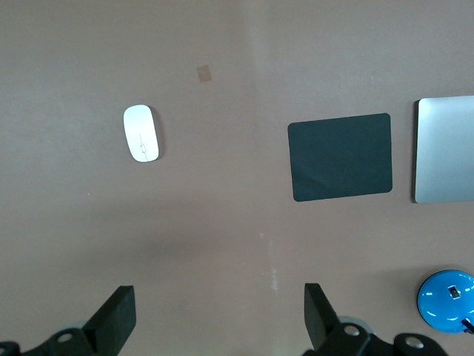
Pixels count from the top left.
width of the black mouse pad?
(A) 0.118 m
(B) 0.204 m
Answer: (B)
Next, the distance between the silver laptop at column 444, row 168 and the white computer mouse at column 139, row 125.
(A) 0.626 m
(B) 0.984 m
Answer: (A)
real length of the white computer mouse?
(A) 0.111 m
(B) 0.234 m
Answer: (A)
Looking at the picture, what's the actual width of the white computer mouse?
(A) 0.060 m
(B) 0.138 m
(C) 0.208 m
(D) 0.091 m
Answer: (A)
